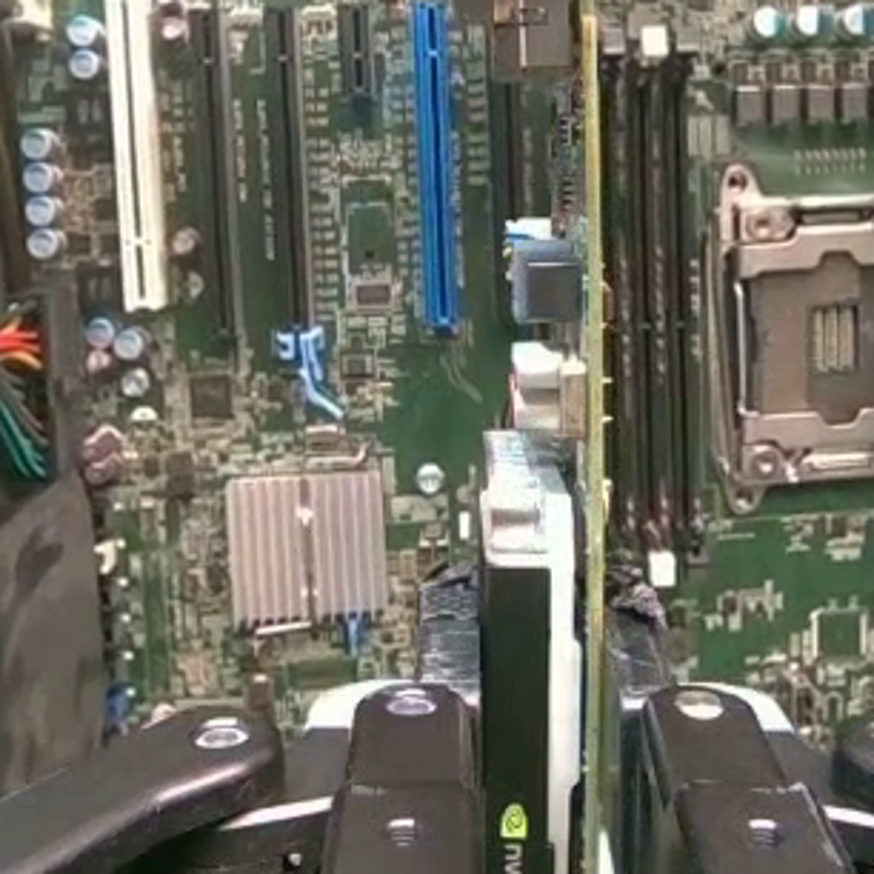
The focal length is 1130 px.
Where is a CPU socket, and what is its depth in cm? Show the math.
Location: (829, 324)
Endpoints: (827, 198), (836, 481)
Size in pixels = sqrt((836 - 827)**2 + (481 - 198)**2) = 283 px
Actual size ~ 8.4 cm
Depth = focal length * actual size / size in pixels = 1130 * 8.4 / 283 = 33.5 cm
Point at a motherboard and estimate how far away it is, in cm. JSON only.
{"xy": [846, 104], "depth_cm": 32.3}
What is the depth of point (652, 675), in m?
0.125
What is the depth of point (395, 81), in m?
0.318
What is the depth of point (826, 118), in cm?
32.6
